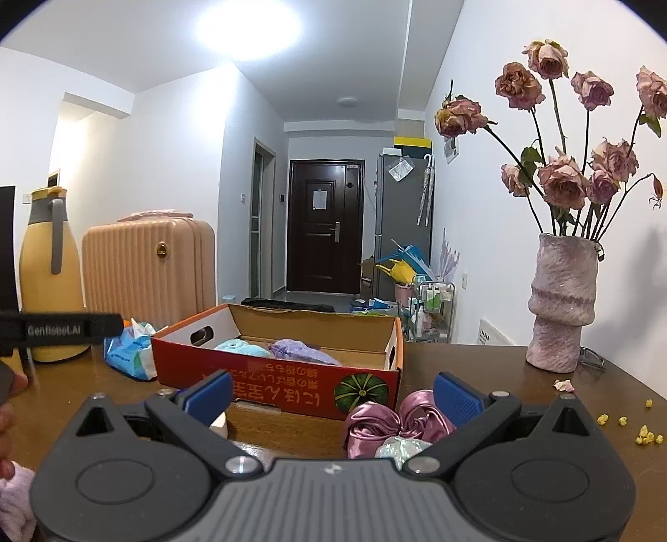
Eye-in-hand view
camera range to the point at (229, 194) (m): 2.78
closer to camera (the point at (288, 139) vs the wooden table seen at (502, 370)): wooden table seen at (502, 370)
